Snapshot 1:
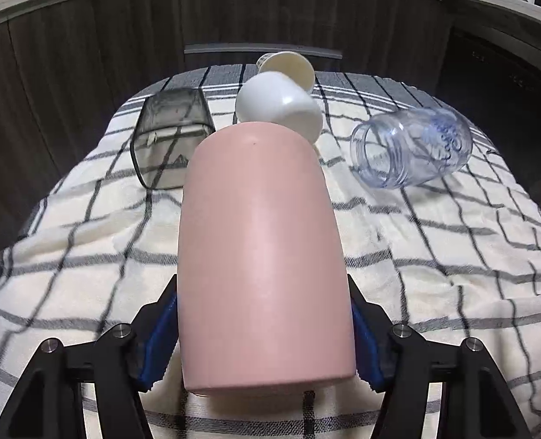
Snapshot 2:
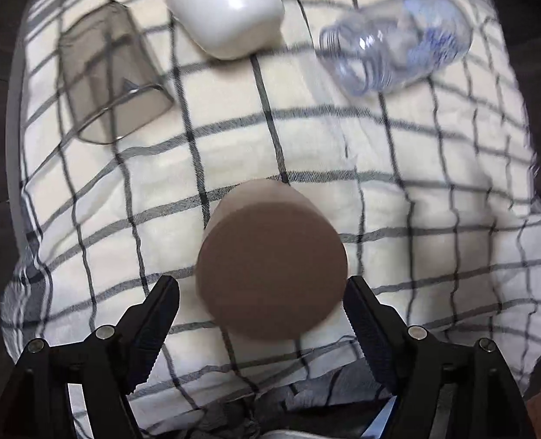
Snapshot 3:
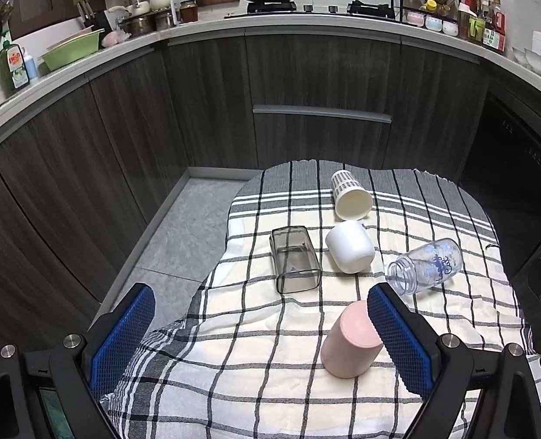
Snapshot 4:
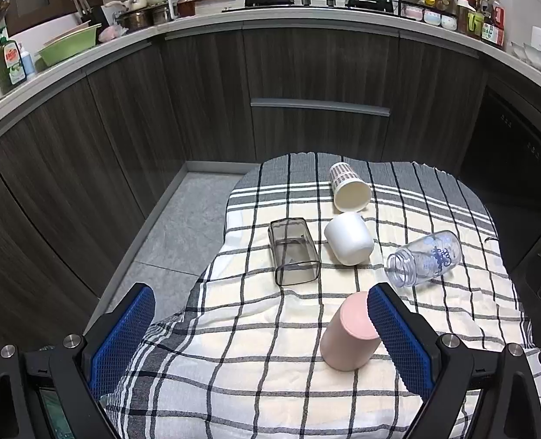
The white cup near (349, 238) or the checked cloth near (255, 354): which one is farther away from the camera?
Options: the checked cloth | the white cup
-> the white cup
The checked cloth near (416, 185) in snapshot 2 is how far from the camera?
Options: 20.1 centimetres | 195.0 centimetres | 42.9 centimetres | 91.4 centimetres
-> 20.1 centimetres
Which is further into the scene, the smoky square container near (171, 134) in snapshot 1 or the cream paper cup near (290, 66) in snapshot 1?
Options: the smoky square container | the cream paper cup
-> the cream paper cup
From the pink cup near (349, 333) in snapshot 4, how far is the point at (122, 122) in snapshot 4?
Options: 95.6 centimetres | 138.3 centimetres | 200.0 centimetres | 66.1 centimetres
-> 95.6 centimetres
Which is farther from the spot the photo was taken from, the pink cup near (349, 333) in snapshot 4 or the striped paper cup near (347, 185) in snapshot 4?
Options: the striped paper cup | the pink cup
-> the striped paper cup
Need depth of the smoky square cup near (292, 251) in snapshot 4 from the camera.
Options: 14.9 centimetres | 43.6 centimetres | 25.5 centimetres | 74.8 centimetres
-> 43.6 centimetres
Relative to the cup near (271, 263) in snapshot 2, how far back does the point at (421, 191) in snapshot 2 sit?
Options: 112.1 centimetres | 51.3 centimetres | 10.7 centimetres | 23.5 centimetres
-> 10.7 centimetres
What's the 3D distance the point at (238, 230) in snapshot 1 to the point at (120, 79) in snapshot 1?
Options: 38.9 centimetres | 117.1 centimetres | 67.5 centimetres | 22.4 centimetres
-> 117.1 centimetres
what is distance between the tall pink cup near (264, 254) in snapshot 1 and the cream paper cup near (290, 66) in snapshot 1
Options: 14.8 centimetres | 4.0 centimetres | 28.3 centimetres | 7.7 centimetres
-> 28.3 centimetres
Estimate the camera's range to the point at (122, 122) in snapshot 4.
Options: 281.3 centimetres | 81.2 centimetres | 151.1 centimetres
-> 81.2 centimetres
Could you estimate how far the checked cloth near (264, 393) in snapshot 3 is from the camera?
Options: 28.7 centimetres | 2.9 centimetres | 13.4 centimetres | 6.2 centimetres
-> 28.7 centimetres
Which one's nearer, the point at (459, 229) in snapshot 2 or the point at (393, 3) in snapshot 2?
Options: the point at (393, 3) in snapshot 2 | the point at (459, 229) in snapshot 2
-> the point at (393, 3) in snapshot 2
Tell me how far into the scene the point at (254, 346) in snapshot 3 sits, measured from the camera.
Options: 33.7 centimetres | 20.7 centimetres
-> 33.7 centimetres
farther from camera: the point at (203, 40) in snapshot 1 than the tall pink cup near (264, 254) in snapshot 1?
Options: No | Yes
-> Yes
